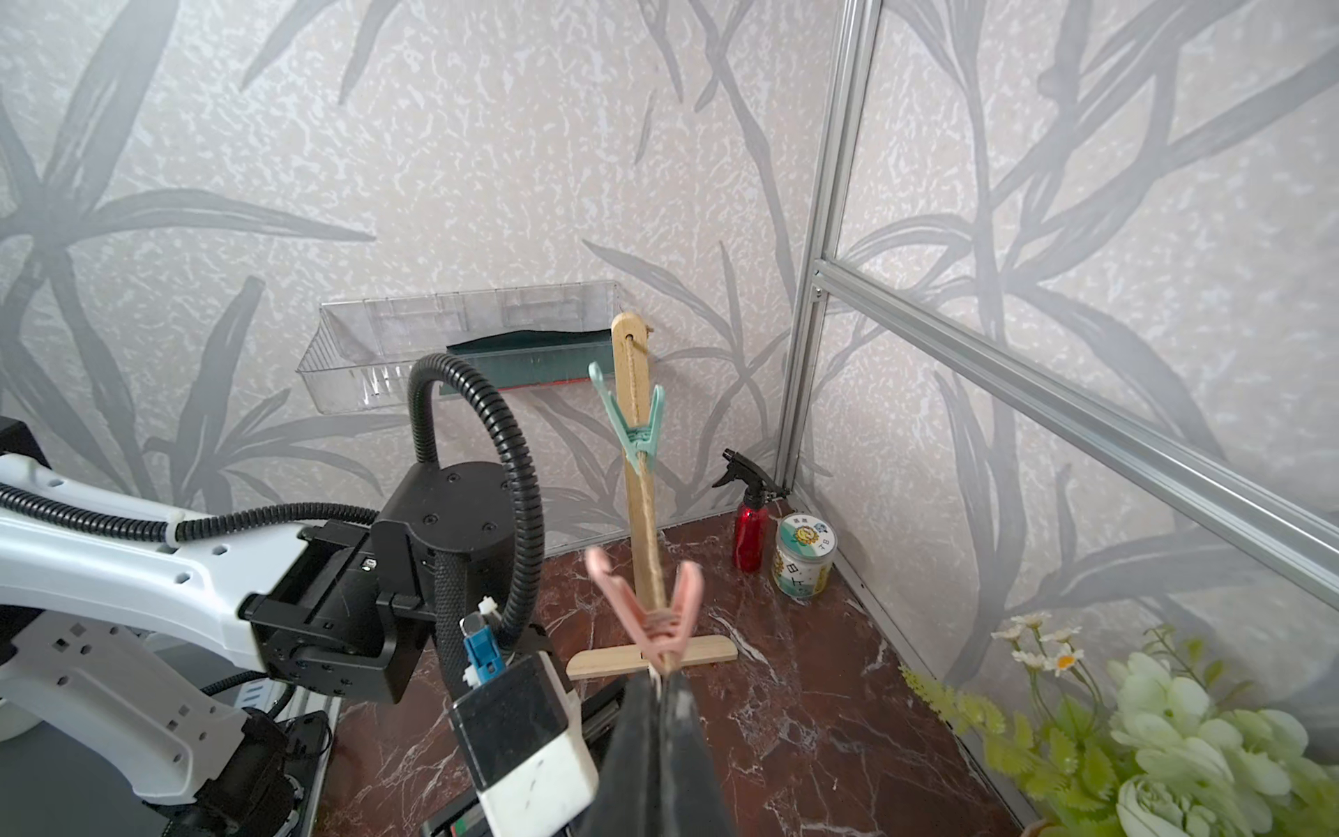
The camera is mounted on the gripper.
- Compute the depth of the small tin in camera coordinates.
- 26.6 in, roughly.
- Depth to the red bottle, please.
- The camera is 26.2 in from the red bottle.
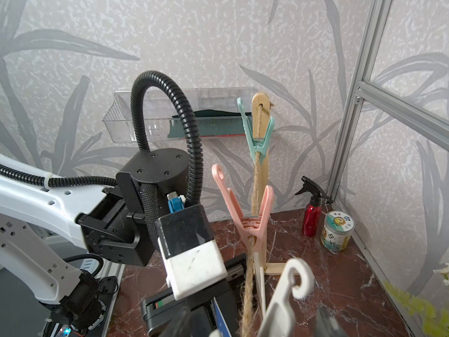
- Compute the depth of the small tin in camera coordinates.
- 25.0 in, roughly.
- Depth to the red bottle located at x=311, y=187, please.
- The camera is 24.9 in from the red bottle located at x=311, y=187.
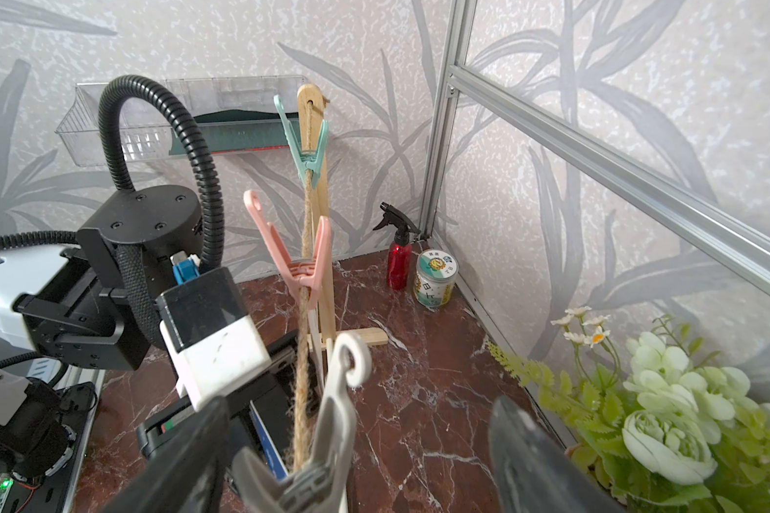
- Compute the depth of the red spray bottle in camera coordinates.
- 27.0 in, roughly.
- Depth to the small tin, please.
- The camera is 26.5 in from the small tin.
